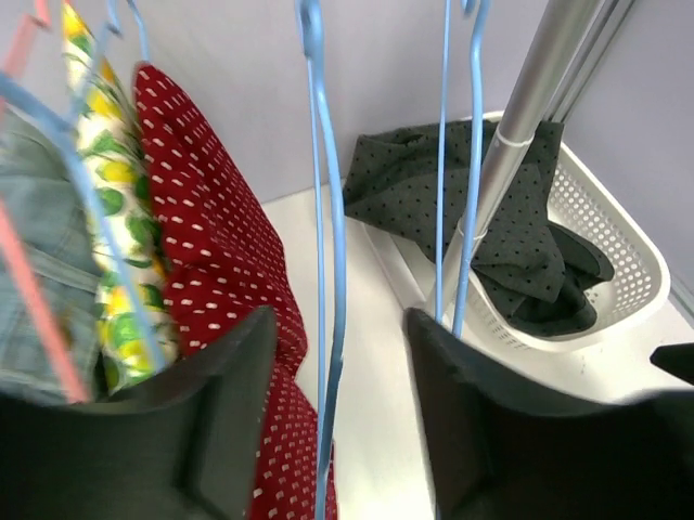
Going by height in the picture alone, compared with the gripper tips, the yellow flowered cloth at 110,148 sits higher.
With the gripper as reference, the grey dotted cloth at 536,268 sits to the right.
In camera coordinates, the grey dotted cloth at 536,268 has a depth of 457 millimeters.
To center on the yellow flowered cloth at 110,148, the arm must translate left.
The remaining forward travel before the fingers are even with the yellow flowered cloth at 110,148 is 139 millimeters.
